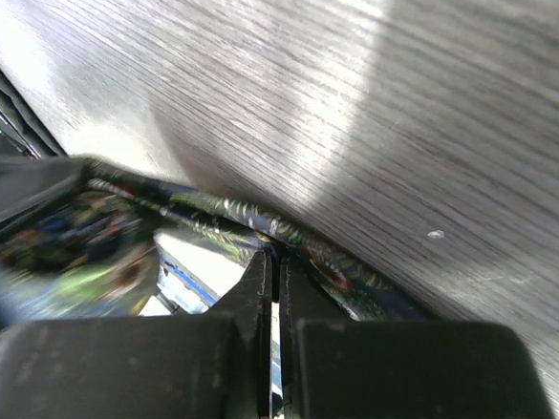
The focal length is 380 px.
The spot at pixel (65,62) lies at roughly 0.169 m from the camera.
From where the picture was taken, the spot at pixel (66,149) is about 0.348 m away.
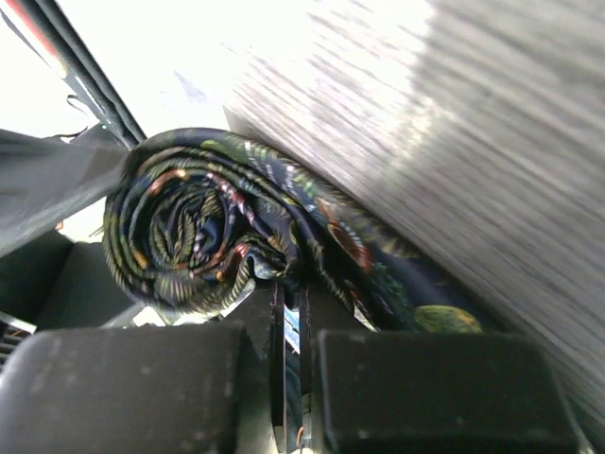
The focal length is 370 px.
The spot at pixel (95,63) lies at roughly 0.279 m from the camera.
From where the picture was taken, the spot at pixel (319,316) is about 0.090 m away.
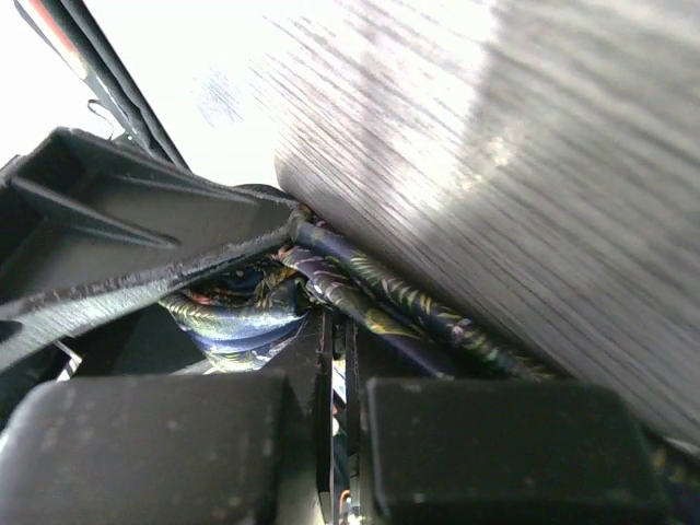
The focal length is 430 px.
The spot at pixel (231,141) lies at roughly 0.167 m from the camera.
From where the picture was taken, the spot at pixel (238,91) is about 0.118 m away.
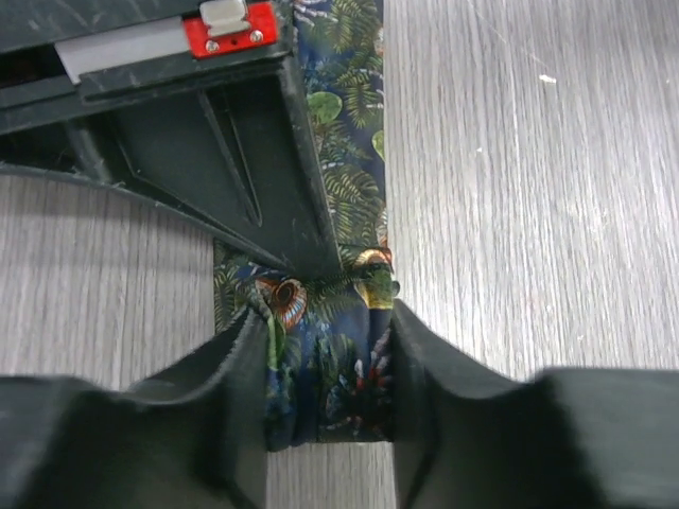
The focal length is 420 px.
The spot at pixel (406,177) lies at roughly 0.182 m from the camera.
From where the picture was taken, the spot at pixel (447,265) is about 0.176 m away.
